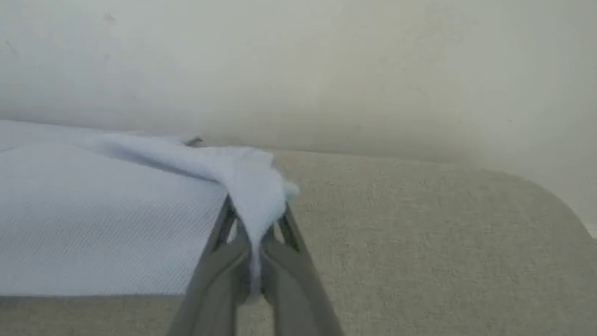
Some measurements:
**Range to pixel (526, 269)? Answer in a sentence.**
From the viewpoint of this photo, pixel (526, 269) is 29.7 cm away.

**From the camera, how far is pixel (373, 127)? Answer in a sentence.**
The range from the camera to pixel (373, 127) is 46.3 cm.

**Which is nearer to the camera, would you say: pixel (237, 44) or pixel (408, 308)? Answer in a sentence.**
Between pixel (408, 308) and pixel (237, 44), the nearer to the camera turns out to be pixel (408, 308).

